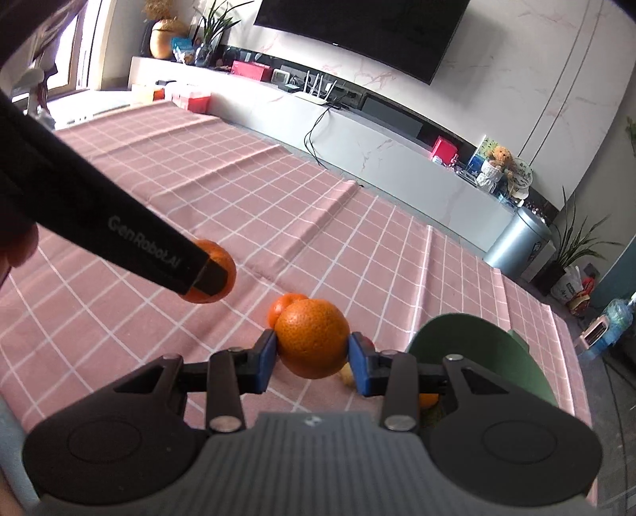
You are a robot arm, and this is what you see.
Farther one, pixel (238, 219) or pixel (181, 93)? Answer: pixel (181, 93)
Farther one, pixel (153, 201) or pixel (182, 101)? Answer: pixel (182, 101)
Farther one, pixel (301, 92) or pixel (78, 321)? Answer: pixel (301, 92)
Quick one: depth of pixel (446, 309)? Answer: 37 centimetres
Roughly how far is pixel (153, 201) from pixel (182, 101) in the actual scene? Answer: 172 centimetres
